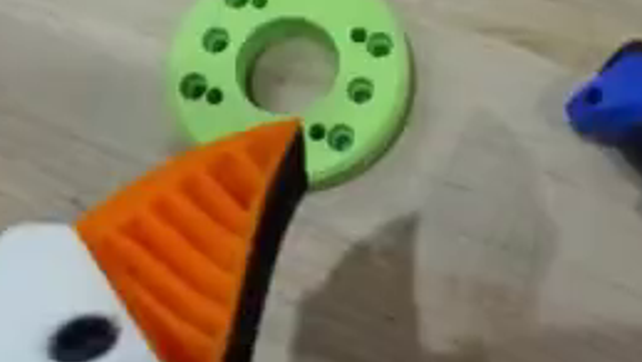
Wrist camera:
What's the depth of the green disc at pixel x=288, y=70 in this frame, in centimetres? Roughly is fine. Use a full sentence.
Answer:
In this image, the depth of the green disc at pixel x=288, y=70 is roughly 36 cm.
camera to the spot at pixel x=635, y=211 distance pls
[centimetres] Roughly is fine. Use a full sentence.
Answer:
The distance from the camera to the spot at pixel x=635, y=211 is 33 cm.
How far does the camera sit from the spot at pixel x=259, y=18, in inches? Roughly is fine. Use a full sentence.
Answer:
The camera sees the spot at pixel x=259, y=18 at a depth of 14 in.
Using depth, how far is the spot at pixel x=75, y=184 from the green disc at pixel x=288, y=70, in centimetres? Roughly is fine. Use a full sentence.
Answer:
The real-world distance between the spot at pixel x=75, y=184 and the green disc at pixel x=288, y=70 is approximately 9 cm.
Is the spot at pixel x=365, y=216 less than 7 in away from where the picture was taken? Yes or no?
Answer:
no
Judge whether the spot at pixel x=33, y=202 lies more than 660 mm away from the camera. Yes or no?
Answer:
no
